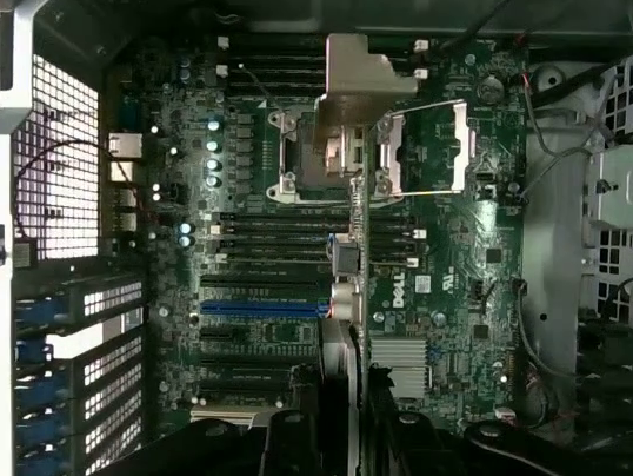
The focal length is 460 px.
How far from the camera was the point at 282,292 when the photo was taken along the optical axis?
0.35 m

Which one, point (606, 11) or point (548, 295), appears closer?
point (606, 11)

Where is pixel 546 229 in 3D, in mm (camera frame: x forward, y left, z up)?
(361, -180, 7)

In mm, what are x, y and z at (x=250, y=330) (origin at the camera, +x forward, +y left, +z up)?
(354, 51, -71)

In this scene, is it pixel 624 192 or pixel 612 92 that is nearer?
pixel 624 192

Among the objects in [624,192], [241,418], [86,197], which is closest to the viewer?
[624,192]

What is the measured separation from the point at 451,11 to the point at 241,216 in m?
0.20

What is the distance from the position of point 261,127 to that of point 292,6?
0.282 feet

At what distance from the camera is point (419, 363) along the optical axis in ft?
1.14

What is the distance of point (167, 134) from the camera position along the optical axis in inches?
13.98

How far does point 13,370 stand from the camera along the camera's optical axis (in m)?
0.21

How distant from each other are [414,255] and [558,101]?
0.557 ft

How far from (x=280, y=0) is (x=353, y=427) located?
0.28 m

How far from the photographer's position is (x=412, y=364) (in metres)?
0.35

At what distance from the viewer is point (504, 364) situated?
349 millimetres

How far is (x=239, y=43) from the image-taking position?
350 millimetres

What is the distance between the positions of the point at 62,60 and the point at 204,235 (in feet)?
0.48

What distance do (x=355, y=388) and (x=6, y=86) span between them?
0.712ft

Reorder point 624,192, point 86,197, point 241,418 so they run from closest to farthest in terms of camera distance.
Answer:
point 624,192
point 86,197
point 241,418

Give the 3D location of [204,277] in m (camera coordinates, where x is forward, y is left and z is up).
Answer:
(0.350, 0.085, -0.030)

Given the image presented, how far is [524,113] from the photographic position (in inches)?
13.75

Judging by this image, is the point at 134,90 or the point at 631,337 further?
the point at 134,90

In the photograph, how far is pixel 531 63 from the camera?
1.179ft
